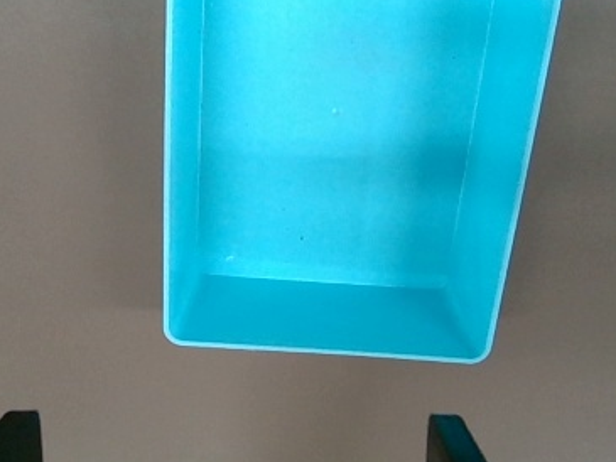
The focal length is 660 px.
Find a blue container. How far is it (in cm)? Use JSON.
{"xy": [362, 27], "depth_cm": 50.2}
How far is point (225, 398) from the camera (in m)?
0.62
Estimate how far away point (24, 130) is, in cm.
53.3
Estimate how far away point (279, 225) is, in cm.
55.8
